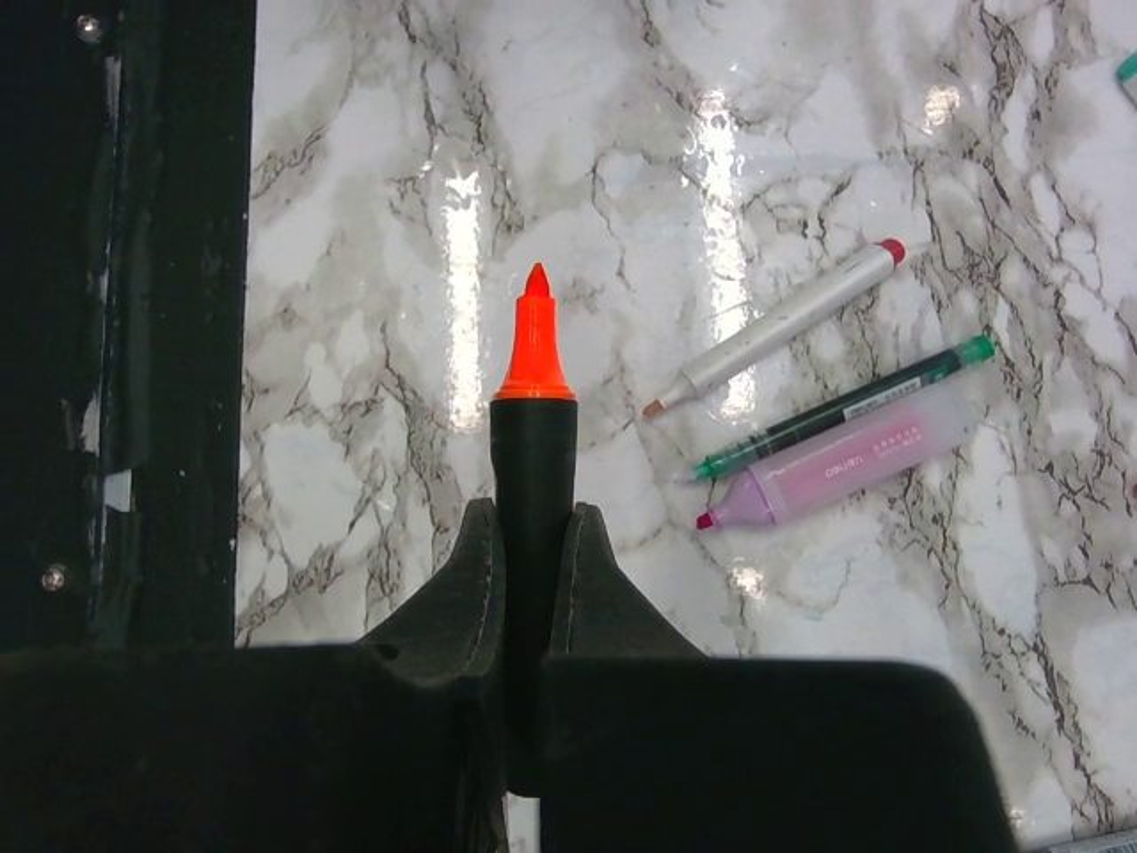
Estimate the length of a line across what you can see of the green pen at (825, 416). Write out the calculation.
True size ≈ 11.5 cm
Opposite edges: (695, 475), (990, 342)
Apparent size = sqrt((990 - 695)^2 + (475 - 342)^2) = 324 px
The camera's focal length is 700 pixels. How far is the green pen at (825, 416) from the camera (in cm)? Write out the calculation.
Depth = focal length * true size / apparent size = 700 * 11.5 / 324 = 24.8 cm
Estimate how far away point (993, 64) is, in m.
0.266
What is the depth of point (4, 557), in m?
0.286
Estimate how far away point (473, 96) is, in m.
0.287
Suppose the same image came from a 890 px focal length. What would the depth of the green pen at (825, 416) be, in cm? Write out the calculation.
Depth = focal length * true size / apparent size = 890 * 11.5 / 324 = 31.6 cm
